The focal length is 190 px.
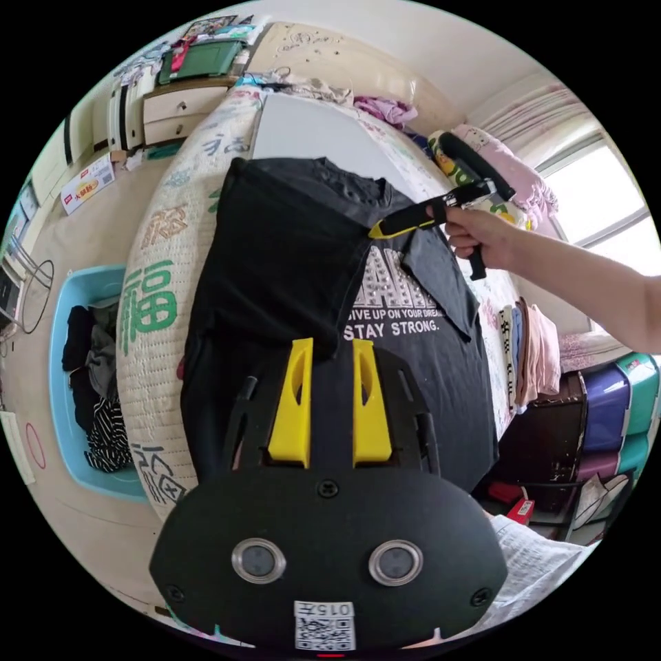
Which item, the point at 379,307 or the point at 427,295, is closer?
the point at 379,307

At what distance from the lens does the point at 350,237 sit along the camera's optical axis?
0.292 meters

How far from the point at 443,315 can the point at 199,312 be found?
0.408 meters

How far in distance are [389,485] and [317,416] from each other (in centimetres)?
16.6

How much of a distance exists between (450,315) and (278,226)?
1.186ft

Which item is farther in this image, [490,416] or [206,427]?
[490,416]

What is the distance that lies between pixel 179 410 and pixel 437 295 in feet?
1.478

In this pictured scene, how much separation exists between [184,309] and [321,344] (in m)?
0.168

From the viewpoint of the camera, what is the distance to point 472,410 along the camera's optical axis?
13.29 inches

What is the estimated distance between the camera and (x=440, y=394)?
0.295m

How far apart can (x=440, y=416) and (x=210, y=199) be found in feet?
1.728

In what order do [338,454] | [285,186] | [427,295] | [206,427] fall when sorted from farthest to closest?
[427,295], [285,186], [338,454], [206,427]

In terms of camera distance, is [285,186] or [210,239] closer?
[210,239]

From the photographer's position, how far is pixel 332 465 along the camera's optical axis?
0.193 meters

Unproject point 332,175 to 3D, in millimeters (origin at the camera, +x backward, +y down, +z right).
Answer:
(-329, -348, 0)

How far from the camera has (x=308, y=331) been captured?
8.62 inches

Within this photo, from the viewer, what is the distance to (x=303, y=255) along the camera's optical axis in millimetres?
246

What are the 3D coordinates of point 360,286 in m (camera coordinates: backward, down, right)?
(-0.270, -0.074, 0.040)

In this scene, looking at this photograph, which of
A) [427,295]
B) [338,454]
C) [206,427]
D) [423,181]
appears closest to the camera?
[206,427]

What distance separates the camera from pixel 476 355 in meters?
0.391

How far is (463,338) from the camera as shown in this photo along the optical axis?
374mm

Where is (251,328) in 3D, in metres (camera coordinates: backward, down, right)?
(-0.195, -0.010, -0.086)

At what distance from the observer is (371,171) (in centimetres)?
41.7
